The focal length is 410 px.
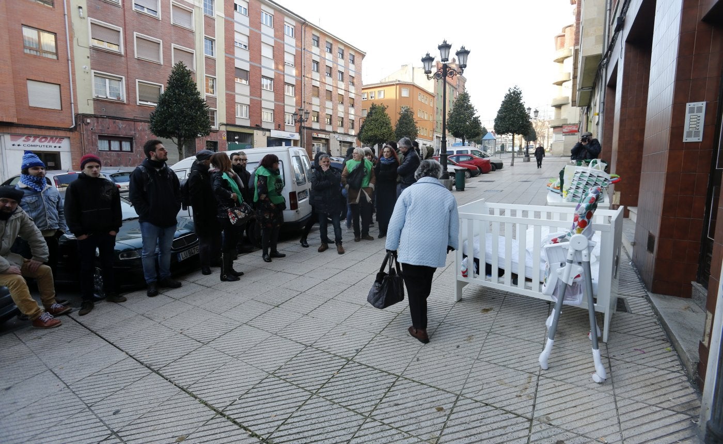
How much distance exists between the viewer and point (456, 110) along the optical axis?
154 ft

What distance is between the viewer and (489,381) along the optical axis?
293 cm

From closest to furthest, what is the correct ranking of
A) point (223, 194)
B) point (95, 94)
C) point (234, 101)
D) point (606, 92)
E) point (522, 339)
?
point (522, 339)
point (223, 194)
point (606, 92)
point (95, 94)
point (234, 101)

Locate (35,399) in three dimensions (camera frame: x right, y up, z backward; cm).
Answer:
(-239, -131, -298)

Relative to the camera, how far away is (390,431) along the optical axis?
247cm

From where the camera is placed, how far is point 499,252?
13.7 ft

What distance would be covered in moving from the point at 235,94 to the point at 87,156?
31820 millimetres

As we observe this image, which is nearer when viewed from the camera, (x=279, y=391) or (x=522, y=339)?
(x=279, y=391)

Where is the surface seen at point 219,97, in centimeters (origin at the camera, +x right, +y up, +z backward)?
(-1135, 995, -3244)

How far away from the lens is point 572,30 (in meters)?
46.8

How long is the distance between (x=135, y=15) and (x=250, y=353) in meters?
30.6

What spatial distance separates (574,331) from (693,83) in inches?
104

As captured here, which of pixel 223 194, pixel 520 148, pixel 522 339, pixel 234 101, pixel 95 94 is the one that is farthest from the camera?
pixel 520 148

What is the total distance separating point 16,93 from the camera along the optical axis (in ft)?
71.5

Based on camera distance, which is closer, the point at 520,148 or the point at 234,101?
the point at 234,101

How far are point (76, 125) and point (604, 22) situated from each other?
27.3 m

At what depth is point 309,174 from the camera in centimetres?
879

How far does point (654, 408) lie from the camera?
2.52 meters

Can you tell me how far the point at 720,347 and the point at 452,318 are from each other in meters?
2.20

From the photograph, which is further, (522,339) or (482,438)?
(522,339)

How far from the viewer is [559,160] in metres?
35.7

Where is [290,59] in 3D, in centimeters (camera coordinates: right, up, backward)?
(-706, 1615, -4028)

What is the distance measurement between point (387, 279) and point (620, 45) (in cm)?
877
